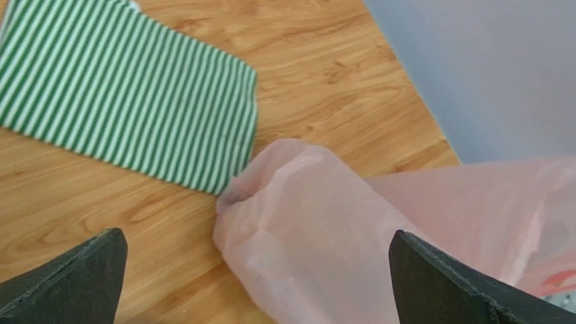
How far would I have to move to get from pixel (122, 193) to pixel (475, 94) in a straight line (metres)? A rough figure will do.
0.61
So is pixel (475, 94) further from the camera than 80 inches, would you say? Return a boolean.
False
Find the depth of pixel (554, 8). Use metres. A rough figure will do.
0.71
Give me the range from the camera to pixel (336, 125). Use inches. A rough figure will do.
27
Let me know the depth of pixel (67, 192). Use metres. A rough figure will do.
0.45
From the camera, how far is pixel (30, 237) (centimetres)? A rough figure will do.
42
